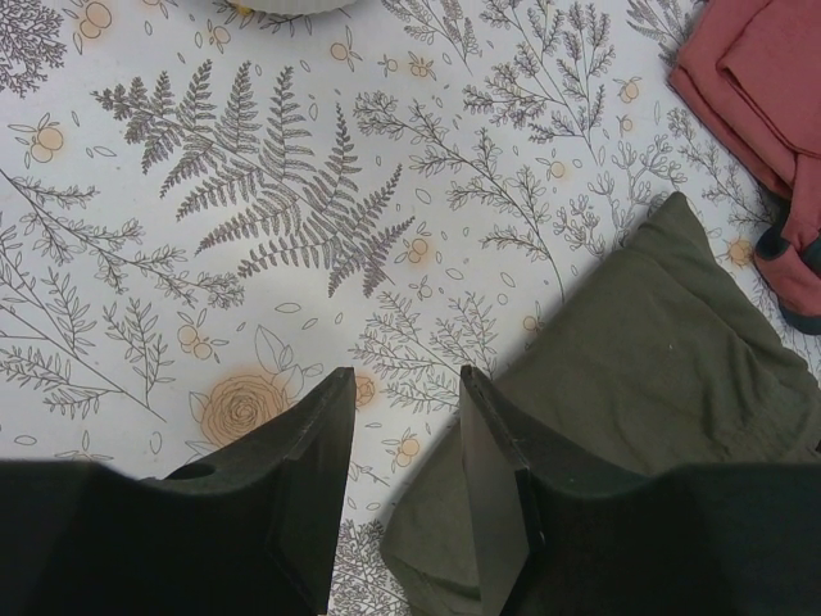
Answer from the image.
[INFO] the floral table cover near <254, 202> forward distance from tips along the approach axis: 11.9 cm
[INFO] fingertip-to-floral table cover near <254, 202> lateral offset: left: 7.6 cm
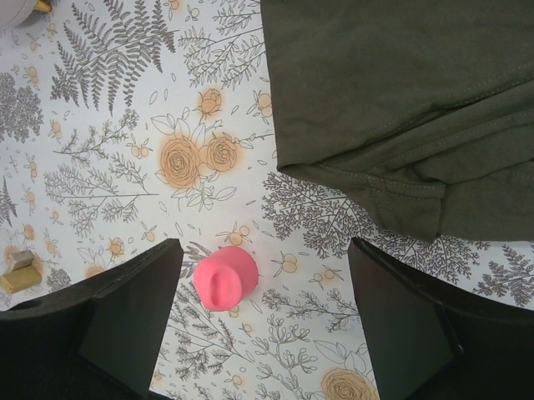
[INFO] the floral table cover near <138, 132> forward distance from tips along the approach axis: 14.5 cm
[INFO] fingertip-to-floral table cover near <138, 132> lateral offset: left: 11.0 cm
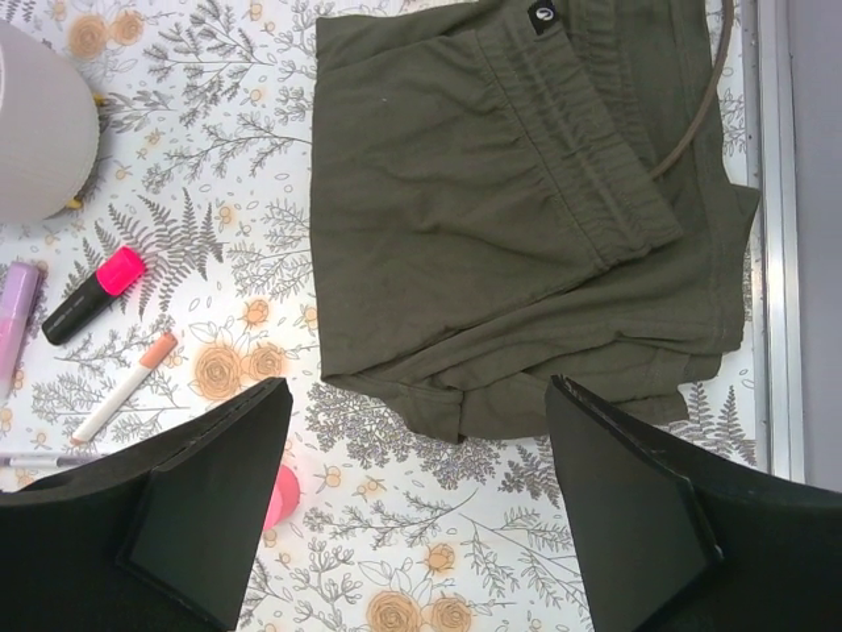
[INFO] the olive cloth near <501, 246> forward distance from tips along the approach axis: 16.1 cm
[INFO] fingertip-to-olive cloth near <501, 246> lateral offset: right: 5.1 cm
